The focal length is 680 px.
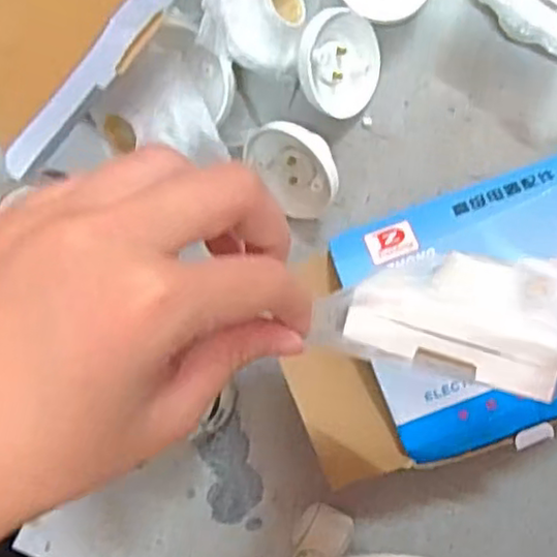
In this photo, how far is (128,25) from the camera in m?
0.391

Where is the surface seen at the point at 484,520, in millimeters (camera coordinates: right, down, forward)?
(182, 217, 563)

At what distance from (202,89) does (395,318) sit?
0.343 metres

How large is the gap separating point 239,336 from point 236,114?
14.88 inches

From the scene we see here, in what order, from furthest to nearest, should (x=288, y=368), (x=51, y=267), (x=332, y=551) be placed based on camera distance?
(x=332, y=551) → (x=288, y=368) → (x=51, y=267)

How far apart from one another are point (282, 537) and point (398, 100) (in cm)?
38.4

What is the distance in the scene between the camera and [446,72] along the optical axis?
0.565 metres

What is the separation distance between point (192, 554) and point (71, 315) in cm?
47.7

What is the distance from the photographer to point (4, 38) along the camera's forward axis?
20.22 inches

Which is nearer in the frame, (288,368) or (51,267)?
(51,267)

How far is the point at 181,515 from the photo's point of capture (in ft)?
1.941

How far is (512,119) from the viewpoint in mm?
554

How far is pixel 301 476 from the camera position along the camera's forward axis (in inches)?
23.22

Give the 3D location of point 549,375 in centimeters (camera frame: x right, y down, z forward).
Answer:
(9.9, 3.6, 23.1)

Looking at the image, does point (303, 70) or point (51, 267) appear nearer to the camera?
point (51, 267)

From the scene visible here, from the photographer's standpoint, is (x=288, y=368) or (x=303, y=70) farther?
(x=303, y=70)

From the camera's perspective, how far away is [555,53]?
1.614 ft

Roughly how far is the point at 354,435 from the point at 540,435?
0.456 ft

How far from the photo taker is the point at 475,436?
466 millimetres

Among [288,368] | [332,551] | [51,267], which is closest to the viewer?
[51,267]

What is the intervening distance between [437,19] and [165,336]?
1.600 feet

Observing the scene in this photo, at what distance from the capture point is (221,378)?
0.670 feet

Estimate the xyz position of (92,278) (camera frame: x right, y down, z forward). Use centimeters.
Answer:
(-4.0, 0.1, 16.8)
